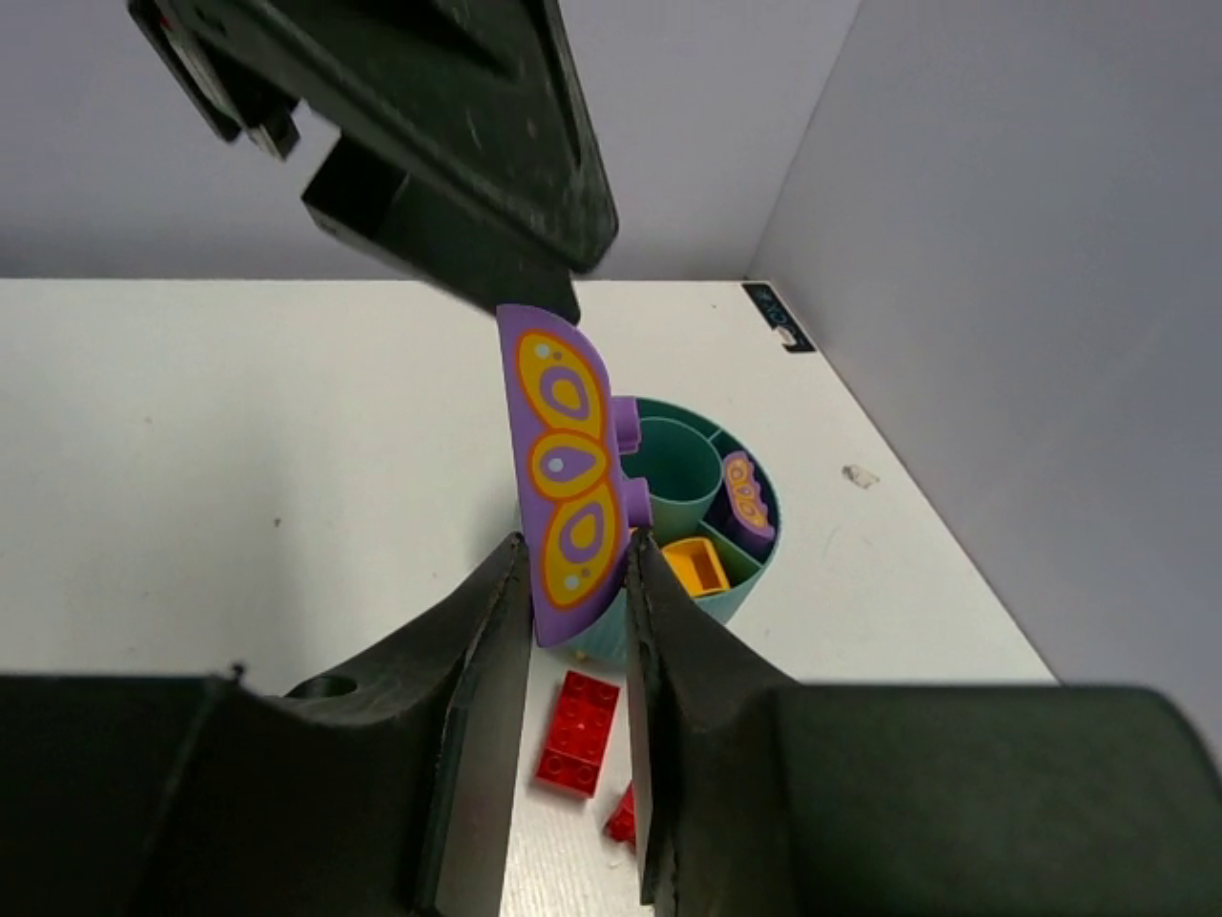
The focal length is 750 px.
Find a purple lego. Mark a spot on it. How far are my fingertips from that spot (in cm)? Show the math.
Where the fingertips would meet: pixel (579, 553), depth: about 14.9 cm
Purple lego: pixel (569, 430), depth: about 13.4 cm
Ahead = object depth - fingertip depth = 13.4 - 14.9 = -1.5 cm
Right of the fingertips: about -0.1 cm
Down from the fingertips: about -2.4 cm
Straight-line distance = sqrt(ahead^2 + right^2 + down^2) = sqrt((-1.5)^2 + (-0.1)^2 + (-2.4)^2) = 2.8 cm
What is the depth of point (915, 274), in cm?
61.1
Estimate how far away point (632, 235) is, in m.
0.746
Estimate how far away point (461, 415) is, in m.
0.557
